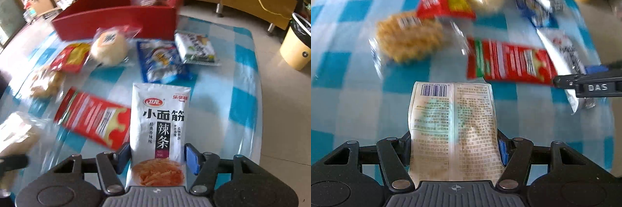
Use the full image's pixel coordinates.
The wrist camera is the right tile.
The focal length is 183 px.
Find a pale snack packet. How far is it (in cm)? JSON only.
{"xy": [454, 119], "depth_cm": 12.6}
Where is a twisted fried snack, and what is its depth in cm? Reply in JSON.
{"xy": [408, 39], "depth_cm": 19.7}
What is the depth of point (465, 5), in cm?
22.6
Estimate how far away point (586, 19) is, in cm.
73.4
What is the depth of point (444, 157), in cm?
11.5
